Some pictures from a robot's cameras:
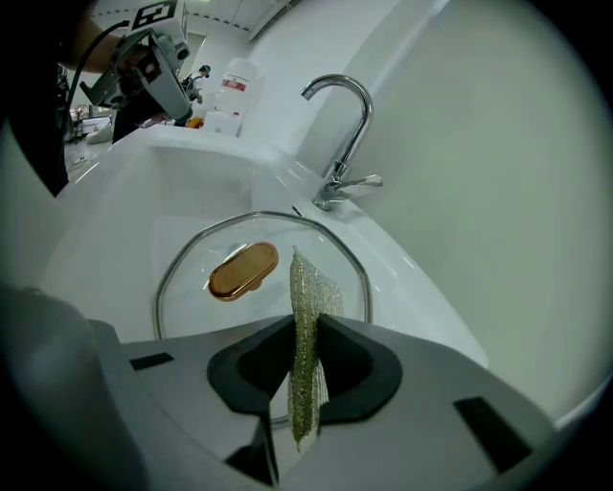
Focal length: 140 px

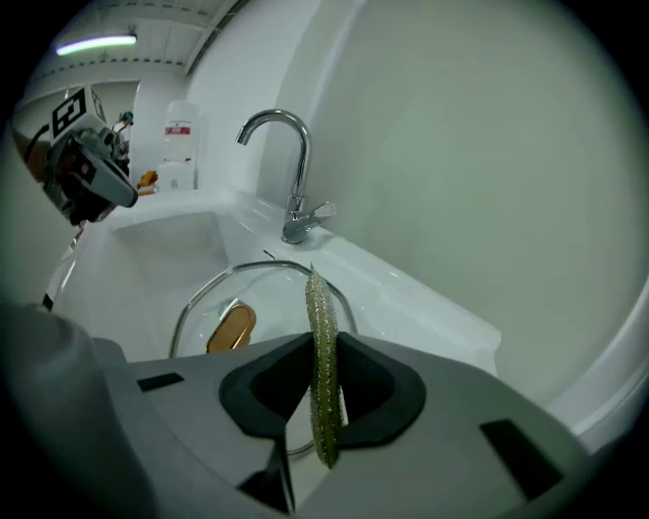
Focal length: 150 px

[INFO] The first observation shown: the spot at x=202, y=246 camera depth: 0.253 meters
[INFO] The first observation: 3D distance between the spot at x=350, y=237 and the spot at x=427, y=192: 0.280 meters
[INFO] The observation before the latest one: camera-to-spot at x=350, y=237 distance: 0.286 meters
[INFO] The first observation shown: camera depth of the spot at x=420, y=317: 0.213 meters
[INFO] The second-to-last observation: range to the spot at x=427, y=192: 0.320 meters
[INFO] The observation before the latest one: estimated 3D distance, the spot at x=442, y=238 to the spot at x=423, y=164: 0.213 meters
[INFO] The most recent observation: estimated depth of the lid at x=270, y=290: 0.327 meters
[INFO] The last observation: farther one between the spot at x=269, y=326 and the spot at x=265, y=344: the spot at x=269, y=326
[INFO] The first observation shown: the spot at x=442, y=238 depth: 0.306 meters
